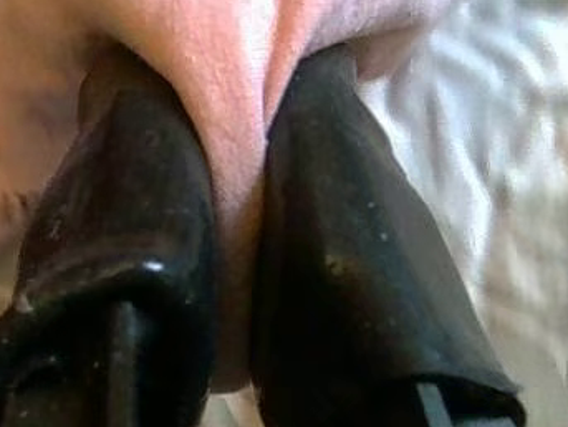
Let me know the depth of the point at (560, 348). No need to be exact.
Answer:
25 centimetres
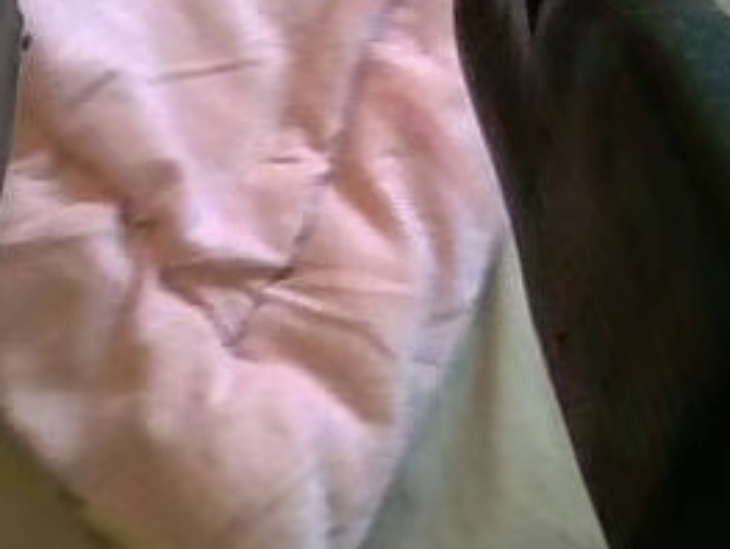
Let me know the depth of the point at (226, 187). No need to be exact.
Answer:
21 centimetres
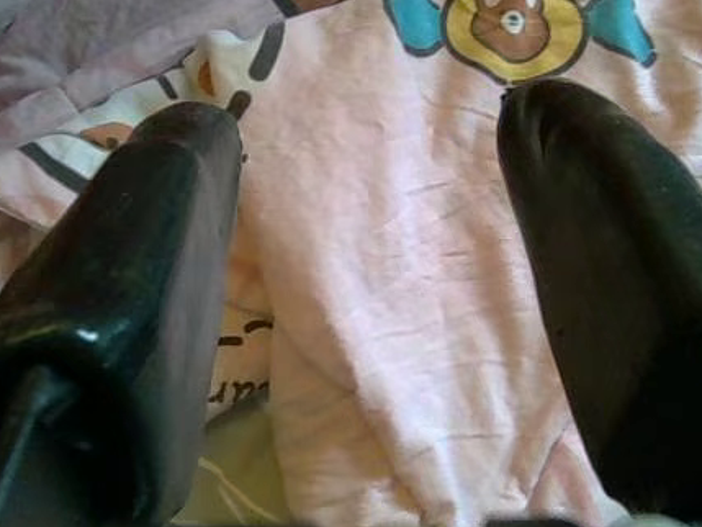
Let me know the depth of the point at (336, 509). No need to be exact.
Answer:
26 centimetres
